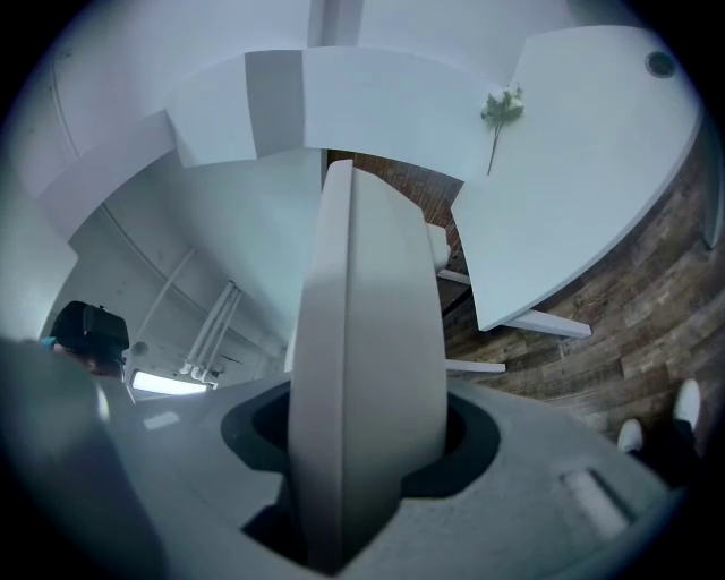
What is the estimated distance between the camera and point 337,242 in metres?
0.077

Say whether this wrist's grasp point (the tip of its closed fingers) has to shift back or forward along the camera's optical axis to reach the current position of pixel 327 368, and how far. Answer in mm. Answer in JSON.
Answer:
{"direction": "back", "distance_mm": 49}

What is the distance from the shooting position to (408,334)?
7.0 centimetres

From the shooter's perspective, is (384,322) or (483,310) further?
(483,310)

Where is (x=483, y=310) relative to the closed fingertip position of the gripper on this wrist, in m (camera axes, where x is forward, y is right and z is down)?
(0.234, 0.280, 0.001)

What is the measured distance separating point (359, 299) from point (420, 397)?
48 millimetres

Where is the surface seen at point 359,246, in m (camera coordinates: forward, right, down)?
(0.079, -0.002, -0.019)

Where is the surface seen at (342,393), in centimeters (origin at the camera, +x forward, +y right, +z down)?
(5.6, -0.7, 3.9)

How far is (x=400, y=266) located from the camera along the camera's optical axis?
81 mm

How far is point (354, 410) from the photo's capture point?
5.5cm

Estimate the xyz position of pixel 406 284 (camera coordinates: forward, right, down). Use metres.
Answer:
(0.078, 0.020, -0.001)

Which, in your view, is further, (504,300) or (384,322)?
(504,300)

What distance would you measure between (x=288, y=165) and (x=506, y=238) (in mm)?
487

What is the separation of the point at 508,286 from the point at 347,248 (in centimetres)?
35.9

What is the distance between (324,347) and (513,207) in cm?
42.9

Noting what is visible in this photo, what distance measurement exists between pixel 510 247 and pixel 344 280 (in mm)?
379

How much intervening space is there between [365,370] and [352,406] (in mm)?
14

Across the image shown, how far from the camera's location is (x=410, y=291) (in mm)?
78

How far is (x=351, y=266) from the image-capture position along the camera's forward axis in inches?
2.92

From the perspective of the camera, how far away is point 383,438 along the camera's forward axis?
53 millimetres

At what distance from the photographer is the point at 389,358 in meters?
0.065

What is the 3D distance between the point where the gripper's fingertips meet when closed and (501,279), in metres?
0.358

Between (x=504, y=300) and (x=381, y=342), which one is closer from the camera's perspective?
(x=381, y=342)

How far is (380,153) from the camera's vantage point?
253 mm

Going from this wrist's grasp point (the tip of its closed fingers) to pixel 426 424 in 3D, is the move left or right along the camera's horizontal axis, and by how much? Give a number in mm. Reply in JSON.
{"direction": "right", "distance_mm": 33}
